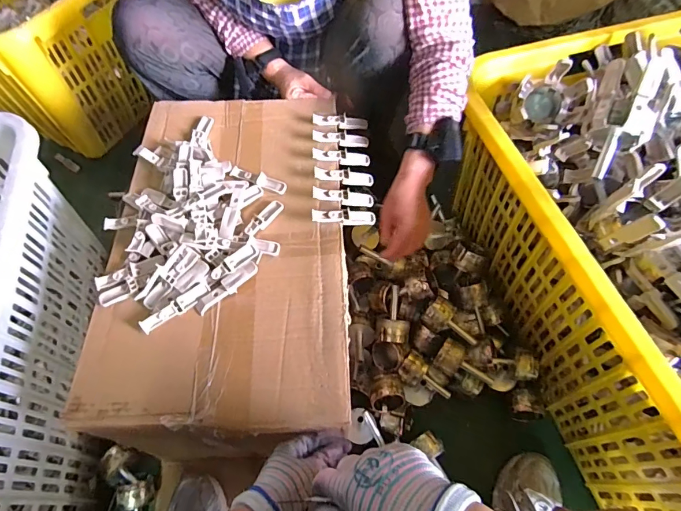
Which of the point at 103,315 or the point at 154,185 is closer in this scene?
the point at 103,315

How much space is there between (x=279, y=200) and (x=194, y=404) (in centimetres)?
34.3

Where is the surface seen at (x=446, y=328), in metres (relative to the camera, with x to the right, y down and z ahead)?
(0.202, 0.141, 0.795)

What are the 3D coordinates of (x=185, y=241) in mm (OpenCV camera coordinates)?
(-238, -21, 614)

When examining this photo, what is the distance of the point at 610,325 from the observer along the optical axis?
0.49 metres

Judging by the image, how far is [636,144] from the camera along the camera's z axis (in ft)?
1.95

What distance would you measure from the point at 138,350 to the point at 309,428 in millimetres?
259

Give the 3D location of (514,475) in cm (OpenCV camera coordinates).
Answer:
(31.5, 39.9, 75.5)

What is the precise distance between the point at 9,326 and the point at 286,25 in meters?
0.67

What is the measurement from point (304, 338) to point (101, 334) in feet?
0.94

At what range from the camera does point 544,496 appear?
71.5 cm

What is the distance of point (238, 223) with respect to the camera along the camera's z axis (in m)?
0.66

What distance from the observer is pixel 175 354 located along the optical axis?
548 mm

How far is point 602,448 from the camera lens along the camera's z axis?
67.3 centimetres

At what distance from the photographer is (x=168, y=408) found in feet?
1.67

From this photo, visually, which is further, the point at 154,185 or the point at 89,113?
the point at 89,113

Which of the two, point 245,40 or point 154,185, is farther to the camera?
point 245,40

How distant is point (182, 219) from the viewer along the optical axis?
2.057ft

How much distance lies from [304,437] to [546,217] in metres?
0.44

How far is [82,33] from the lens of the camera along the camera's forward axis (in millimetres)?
1027

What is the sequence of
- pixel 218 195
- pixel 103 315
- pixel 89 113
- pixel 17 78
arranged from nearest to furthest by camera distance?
pixel 103 315, pixel 218 195, pixel 17 78, pixel 89 113

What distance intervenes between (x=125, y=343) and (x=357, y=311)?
44.2 cm

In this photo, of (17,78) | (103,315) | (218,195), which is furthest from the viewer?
(17,78)
